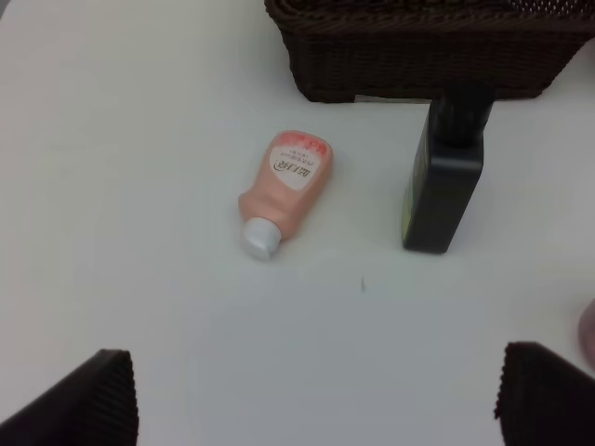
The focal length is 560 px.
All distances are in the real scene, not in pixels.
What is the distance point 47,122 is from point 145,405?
0.277 metres

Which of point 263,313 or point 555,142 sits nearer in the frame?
point 263,313

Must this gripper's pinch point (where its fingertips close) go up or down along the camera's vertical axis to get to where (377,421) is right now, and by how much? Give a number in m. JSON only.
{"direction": "down", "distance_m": 0.093}

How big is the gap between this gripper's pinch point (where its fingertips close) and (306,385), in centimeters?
26.0

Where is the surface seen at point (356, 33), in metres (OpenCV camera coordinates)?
(0.043, -0.153, 0.447)

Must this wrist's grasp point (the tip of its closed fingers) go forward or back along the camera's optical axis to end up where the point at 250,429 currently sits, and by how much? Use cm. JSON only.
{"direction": "forward", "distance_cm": 23.1}

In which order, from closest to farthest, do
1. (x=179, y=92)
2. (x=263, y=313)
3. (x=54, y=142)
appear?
(x=263, y=313)
(x=54, y=142)
(x=179, y=92)

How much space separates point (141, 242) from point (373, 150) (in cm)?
21.1

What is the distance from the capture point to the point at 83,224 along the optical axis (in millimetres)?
439

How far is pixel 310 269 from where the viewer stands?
423mm

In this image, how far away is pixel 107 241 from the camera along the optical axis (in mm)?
432

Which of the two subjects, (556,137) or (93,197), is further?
(556,137)

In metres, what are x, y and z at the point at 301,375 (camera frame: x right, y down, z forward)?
(0.000, 0.099, 0.376)

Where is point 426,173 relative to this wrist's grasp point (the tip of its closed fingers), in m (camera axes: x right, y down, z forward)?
(0.075, -0.064, 0.234)

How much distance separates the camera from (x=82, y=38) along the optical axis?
0.567 meters

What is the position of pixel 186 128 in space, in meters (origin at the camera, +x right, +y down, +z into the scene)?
(-0.103, -0.088, 0.502)

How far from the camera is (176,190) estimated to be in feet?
1.515

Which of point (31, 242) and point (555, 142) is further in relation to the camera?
point (555, 142)

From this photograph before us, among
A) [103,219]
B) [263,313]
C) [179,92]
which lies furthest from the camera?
[179,92]

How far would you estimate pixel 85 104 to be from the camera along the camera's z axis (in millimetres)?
514

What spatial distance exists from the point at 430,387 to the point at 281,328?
108 millimetres

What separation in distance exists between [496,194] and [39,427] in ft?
1.437

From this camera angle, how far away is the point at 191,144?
0.492 metres

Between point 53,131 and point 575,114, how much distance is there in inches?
18.55

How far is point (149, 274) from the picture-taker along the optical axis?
41.6 centimetres

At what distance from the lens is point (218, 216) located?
449 mm

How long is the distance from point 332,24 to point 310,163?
0.108 m
